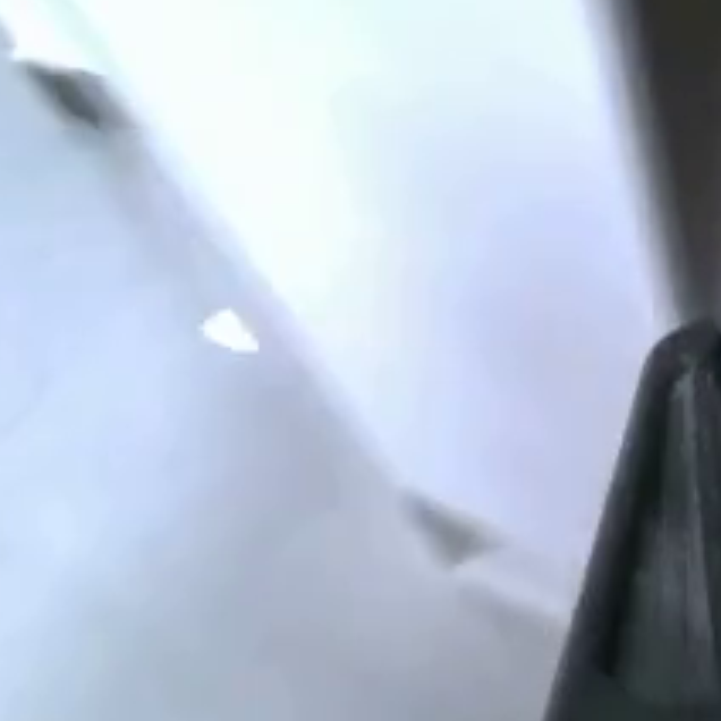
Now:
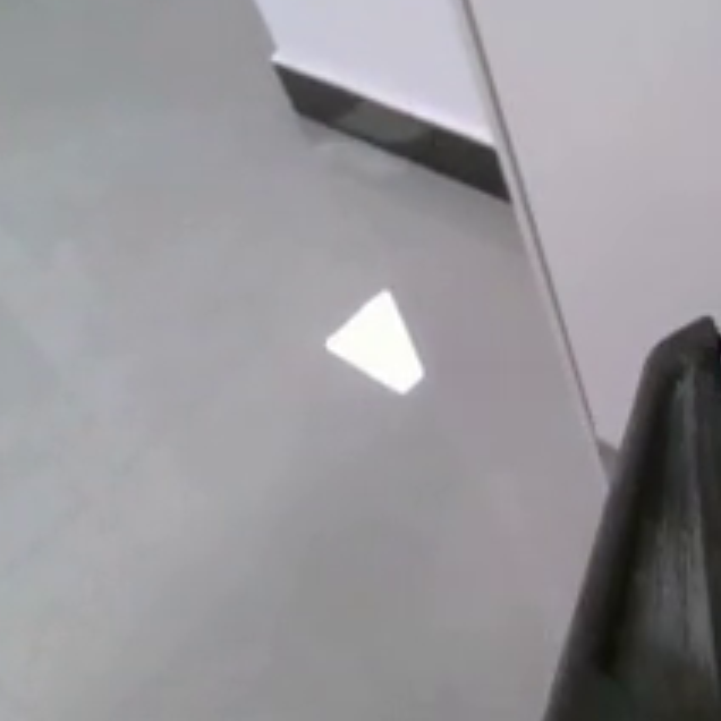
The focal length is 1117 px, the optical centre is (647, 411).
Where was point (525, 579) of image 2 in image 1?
[357, 644]
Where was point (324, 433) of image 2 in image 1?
[120, 492]
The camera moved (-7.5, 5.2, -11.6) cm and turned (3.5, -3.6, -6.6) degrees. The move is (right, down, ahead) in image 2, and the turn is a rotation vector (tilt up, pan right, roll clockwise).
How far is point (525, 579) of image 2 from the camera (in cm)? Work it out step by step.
Same point in image 1: (357, 644)
Lens distortion: small
With the camera's turn undone = (357, 644) rotated by (-3.5, 3.6, 6.6) degrees = (399, 681)
Parallax in x = 399 - 525 = -126 px
Pixels from centre = 399 - 647 = -248 px
Depth = (focal length * move right - pixels from centre * move ahead) / parallax = (1117 * (-7.5) - (-248) * (-11.6)) / (-126) = (-8377.5 - 2876.8) / (-126) = -11254.3 / (-126) = 89.3 cm
